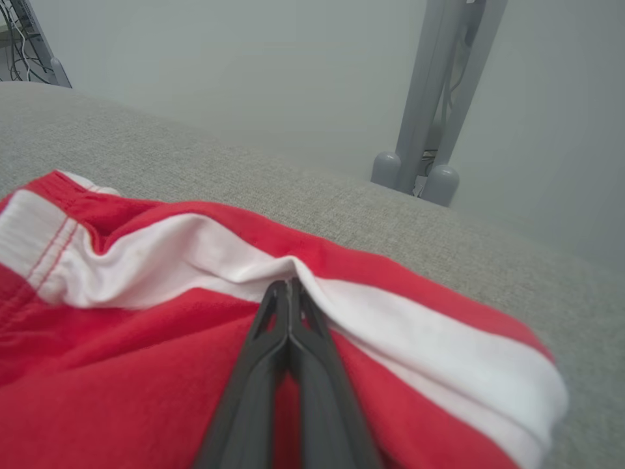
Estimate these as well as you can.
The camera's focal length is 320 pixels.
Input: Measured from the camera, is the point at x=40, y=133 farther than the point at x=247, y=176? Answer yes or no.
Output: yes
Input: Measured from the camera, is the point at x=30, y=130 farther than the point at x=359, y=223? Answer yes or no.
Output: yes
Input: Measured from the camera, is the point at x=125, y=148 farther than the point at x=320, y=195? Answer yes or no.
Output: yes
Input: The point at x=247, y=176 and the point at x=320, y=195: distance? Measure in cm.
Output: 4.7
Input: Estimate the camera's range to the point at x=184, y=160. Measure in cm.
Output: 20.9
